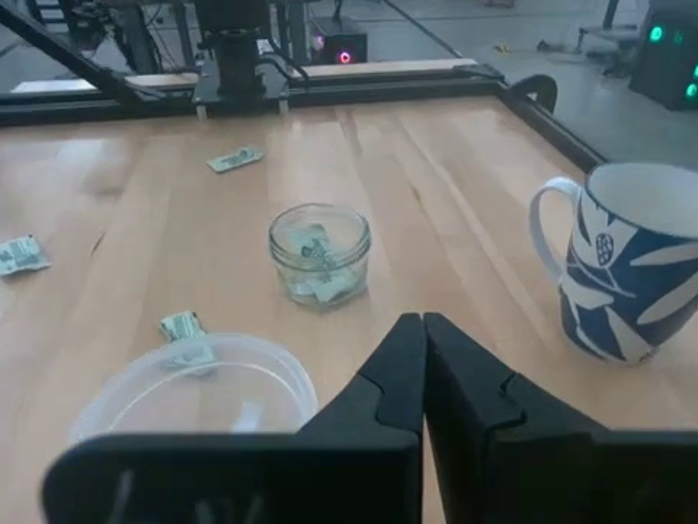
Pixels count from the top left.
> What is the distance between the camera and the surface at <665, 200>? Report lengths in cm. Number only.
26.8
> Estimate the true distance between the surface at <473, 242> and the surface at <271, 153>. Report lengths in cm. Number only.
27.1
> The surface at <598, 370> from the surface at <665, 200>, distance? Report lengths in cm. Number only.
11.3
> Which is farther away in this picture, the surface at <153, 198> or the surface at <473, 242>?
surface at <153, 198>
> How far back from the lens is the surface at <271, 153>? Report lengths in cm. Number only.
55.7
